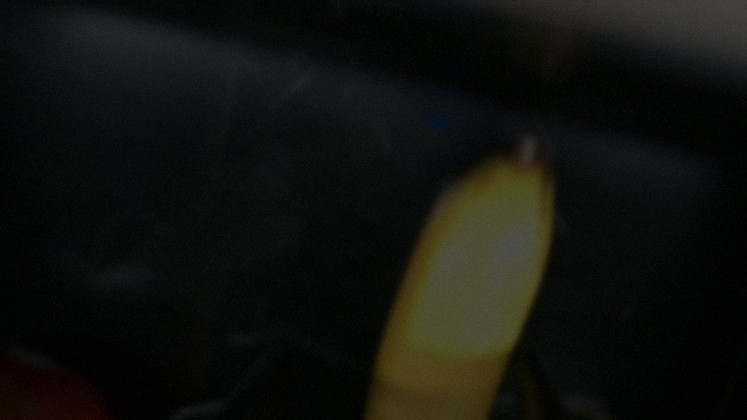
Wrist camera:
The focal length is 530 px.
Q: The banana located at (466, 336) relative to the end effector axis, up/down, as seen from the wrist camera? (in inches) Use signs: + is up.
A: 1.2
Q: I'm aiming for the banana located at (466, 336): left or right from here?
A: right
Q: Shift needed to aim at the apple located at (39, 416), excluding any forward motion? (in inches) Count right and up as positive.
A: -4.2, -0.1
